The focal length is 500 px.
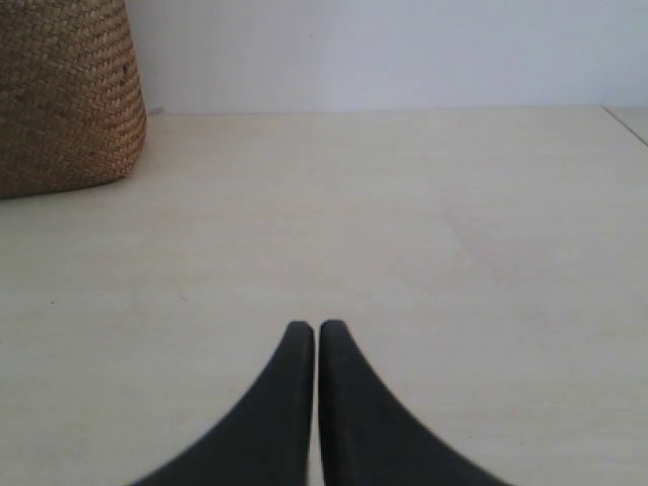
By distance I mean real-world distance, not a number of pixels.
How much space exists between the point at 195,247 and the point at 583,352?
11.92 inches

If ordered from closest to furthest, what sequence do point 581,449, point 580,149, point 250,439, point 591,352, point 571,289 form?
point 250,439, point 581,449, point 591,352, point 571,289, point 580,149

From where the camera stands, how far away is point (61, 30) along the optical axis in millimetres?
424

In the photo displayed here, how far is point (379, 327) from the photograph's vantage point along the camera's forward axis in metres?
0.350

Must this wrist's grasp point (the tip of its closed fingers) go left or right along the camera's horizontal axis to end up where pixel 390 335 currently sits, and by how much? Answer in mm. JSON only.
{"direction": "right", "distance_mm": 47}

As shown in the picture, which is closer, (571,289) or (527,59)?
(571,289)

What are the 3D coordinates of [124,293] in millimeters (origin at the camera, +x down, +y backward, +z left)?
(55, -385, 152)

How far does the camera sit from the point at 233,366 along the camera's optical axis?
12.85 inches

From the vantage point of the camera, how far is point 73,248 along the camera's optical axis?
0.433 meters

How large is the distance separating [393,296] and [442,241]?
0.082m

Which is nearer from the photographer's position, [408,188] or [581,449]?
[581,449]

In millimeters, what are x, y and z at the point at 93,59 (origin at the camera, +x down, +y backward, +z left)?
(-146, -455, 207)

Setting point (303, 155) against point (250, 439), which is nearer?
point (250, 439)

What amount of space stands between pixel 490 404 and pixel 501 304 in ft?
0.286

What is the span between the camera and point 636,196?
1.554 ft

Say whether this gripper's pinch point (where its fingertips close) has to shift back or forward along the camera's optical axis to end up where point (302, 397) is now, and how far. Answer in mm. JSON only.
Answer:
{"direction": "back", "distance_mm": 38}

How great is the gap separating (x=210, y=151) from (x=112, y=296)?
0.239 m

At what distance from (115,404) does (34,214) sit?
10.03 inches

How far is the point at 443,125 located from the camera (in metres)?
0.618

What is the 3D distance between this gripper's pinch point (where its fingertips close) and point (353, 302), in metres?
0.253

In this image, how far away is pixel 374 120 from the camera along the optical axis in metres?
0.635

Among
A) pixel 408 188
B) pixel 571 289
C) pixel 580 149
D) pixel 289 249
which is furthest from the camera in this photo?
pixel 580 149

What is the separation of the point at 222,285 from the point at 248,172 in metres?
0.177

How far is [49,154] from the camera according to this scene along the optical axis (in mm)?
468

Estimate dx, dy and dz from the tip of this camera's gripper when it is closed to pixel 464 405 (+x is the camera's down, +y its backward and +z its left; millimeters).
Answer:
(78, -178, -85)

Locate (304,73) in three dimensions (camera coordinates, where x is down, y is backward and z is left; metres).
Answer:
(-0.188, -0.637, 0.023)

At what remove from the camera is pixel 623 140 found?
1.869ft
